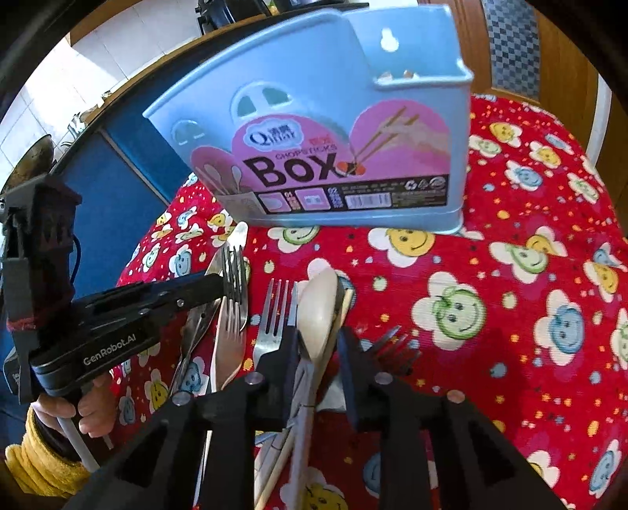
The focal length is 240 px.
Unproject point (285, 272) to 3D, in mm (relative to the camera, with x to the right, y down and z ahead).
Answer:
(-19, 0, 155)

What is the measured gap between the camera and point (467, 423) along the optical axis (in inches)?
2.00

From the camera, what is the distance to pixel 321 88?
7.9 cm

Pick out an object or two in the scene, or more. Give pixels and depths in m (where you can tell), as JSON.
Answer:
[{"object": "cream spoon", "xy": [320, 306], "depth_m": 0.120}, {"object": "dark fork", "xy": [392, 348], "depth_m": 0.115}, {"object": "yellow sleeve", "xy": [51, 462]}, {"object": "chopstick", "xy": [345, 302], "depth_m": 0.135}]

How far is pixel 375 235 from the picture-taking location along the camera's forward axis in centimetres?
14.1

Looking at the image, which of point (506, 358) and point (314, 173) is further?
point (314, 173)

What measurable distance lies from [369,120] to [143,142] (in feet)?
1.91

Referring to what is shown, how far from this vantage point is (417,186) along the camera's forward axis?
0.385 ft

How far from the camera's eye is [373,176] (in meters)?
0.12

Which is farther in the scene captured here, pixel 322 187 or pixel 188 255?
pixel 188 255

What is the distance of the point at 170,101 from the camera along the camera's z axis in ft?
0.30

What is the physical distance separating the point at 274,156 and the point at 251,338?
0.11 metres

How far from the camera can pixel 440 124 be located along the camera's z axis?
0.269 ft

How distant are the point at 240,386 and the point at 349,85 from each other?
0.12m

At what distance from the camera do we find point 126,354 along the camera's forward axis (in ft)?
0.27

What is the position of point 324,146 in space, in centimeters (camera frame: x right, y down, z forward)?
(0.4, -6.2, 10.6)

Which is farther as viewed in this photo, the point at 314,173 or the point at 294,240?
the point at 294,240

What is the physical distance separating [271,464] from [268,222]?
6.61 inches
